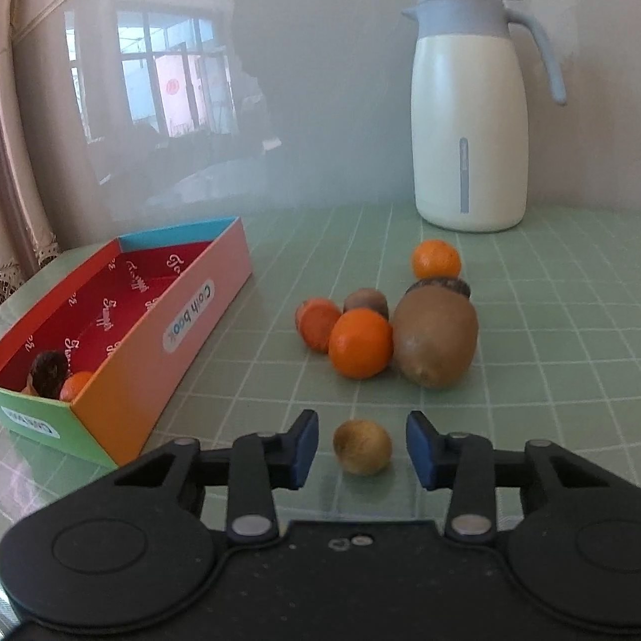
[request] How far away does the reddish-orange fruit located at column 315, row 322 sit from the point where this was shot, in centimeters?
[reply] 22.4 centimeters
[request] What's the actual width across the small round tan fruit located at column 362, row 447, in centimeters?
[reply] 2.5 centimeters
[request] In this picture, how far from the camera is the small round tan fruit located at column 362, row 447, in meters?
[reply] 0.150 meters
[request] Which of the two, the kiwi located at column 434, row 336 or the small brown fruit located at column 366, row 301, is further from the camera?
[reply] the small brown fruit
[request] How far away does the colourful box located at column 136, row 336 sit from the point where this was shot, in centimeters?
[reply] 17.9 centimeters
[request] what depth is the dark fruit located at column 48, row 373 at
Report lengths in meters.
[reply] 0.203 meters
